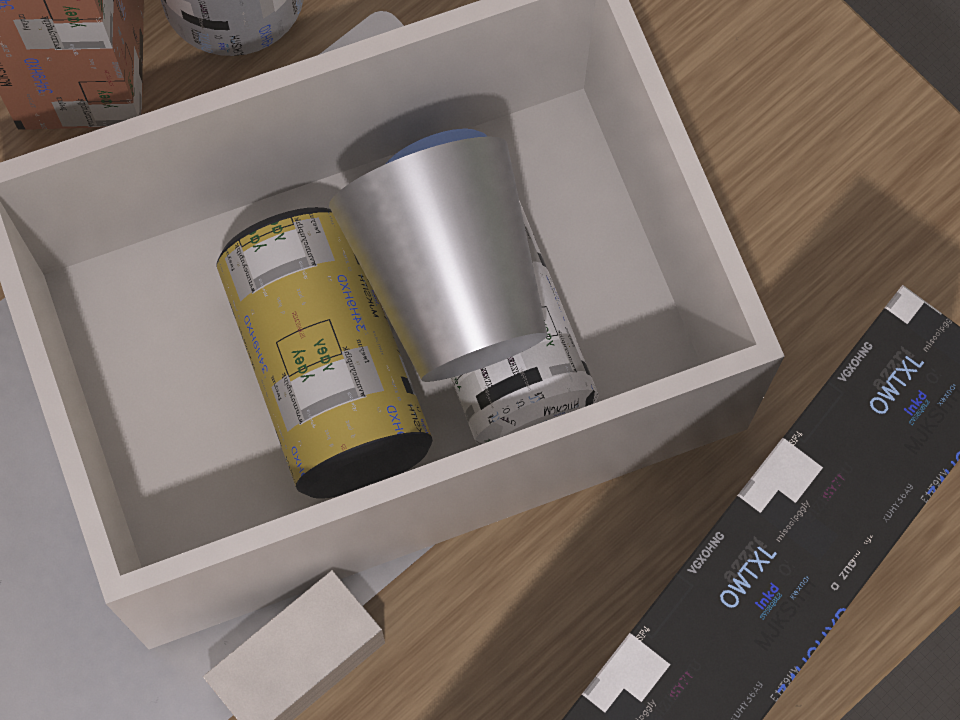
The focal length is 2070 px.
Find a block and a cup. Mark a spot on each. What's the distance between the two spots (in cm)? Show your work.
Block: pixel (297, 654), depth ~ 91.6 cm
Cup: pixel (447, 255), depth ~ 87.2 cm
Offset in the image plane ~ 18.7 cm
Depth offset = 91.6 - 87.2 = 4.4 cm
Straight-line distance = sqrt(offset in the image plane**2 + depth offset**2) = sqrt(18.7**2 + 4.4**2) = 19.2 cm
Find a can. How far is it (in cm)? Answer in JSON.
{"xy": [322, 354], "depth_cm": 92.4}
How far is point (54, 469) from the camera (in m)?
0.979
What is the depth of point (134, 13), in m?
1.016
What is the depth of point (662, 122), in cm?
90.3
